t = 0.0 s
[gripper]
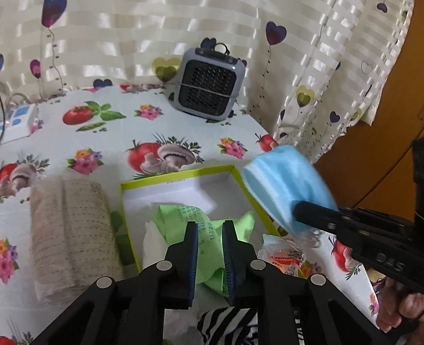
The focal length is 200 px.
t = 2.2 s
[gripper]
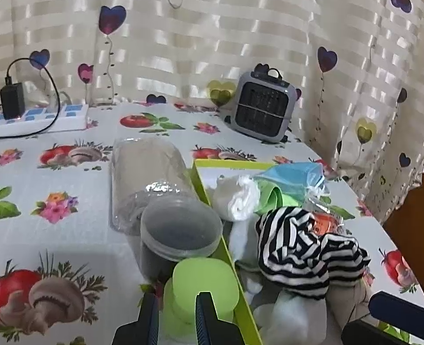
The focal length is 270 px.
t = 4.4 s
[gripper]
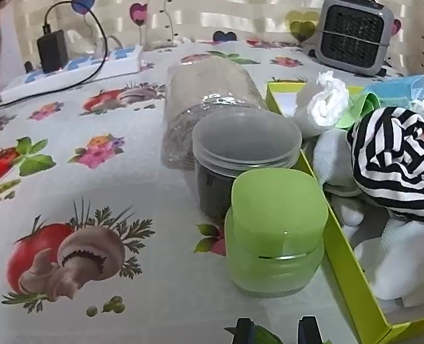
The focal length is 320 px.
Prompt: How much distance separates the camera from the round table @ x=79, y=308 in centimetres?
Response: Approximately 17.2 cm

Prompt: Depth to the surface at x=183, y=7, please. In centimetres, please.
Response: Approximately 54.2 cm

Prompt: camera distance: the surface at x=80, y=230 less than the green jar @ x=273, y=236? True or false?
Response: False

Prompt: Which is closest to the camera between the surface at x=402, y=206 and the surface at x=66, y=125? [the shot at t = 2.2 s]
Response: The surface at x=66, y=125

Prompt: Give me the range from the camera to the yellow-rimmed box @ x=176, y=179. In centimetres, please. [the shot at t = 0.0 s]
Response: Approximately 23.2 cm

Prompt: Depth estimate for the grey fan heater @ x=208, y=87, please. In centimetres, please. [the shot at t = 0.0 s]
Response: Approximately 33.4 cm

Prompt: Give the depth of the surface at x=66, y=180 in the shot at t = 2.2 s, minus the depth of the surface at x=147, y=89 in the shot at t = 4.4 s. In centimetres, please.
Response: -8.8 cm

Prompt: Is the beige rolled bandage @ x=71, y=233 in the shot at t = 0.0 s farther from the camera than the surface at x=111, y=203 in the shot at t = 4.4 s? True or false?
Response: False

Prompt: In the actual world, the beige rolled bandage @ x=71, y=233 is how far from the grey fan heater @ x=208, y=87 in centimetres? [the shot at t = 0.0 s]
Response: Approximately 31.4 cm

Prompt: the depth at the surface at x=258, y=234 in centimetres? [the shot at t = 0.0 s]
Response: Approximately 23.3 cm

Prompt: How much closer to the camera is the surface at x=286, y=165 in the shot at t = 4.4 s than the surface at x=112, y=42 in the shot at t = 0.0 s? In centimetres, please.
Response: 11.4 cm

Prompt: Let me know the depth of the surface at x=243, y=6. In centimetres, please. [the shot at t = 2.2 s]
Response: Approximately 53.6 cm

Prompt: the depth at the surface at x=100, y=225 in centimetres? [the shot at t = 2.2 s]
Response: Approximately 27.8 cm

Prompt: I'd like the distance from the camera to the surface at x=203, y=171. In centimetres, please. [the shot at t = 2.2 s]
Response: Approximately 37.9 cm

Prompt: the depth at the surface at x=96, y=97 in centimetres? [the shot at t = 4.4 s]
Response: Approximately 41.5 cm

